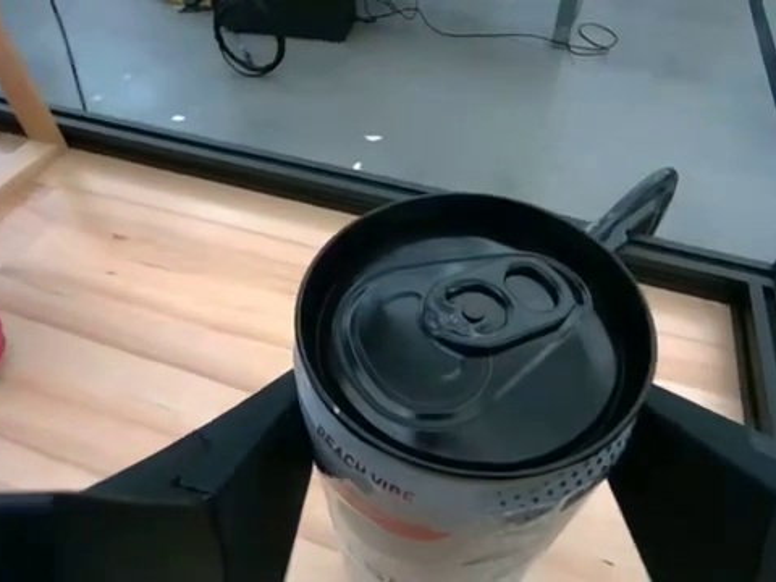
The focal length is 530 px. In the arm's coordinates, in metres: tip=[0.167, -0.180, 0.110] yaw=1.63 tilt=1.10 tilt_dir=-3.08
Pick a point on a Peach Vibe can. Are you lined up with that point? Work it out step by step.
Peach Vibe can: at (474, 350)
Going straight down, the gripper lands at: (463, 381)
Gap right in the image ~ -0.001 m
Gap up in the image ~ -0.013 m, ignoring height (the point only appears above the landing spot because of the viewpoint)
Image right, in the arm's axes = (cos(yaw), sin(yaw)) = (cos(1.63), sin(1.63)) = (-0.059, 0.998)
Image up, in the arm's axes = (-sin(yaw), cos(yaw)) = (-0.998, -0.059)
Move = gap right * image right + gap up * image up = -0.001 * (-0.059, 0.998) + (-0.013) * (-0.998, -0.059) = (0.013, 0.000) m
Target = tip + move = (0.167, -0.180) + (0.013, 0.000) = (0.180, -0.180) m
Distance to move = sqrt(0.013**2 + 0.000**2) = 0.013 m
Lined up (within 0.02 m)? 0.013 < 0.02, so yes
